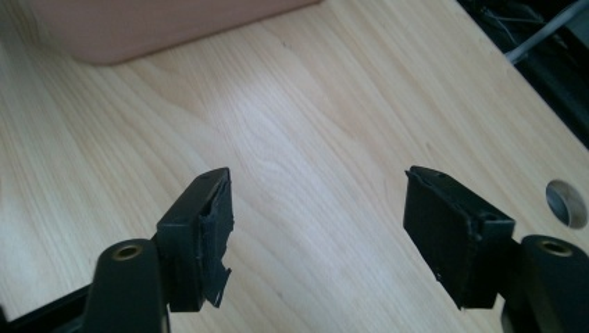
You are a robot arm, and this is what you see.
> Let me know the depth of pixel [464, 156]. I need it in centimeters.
28.2 centimeters
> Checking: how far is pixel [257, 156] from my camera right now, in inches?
8.9 inches
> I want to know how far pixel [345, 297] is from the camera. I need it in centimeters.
20.7 centimeters
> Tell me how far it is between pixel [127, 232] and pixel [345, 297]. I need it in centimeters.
14.9 centimeters
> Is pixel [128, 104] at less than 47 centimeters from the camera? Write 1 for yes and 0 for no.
1
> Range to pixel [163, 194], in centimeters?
19.9 centimeters
